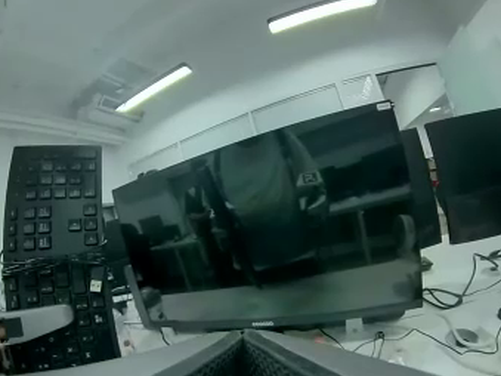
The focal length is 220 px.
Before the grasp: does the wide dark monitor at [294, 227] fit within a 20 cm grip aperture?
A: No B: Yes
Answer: A
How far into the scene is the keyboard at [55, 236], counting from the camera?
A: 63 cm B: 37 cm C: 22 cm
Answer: C
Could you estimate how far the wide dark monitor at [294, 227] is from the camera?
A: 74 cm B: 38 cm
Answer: B
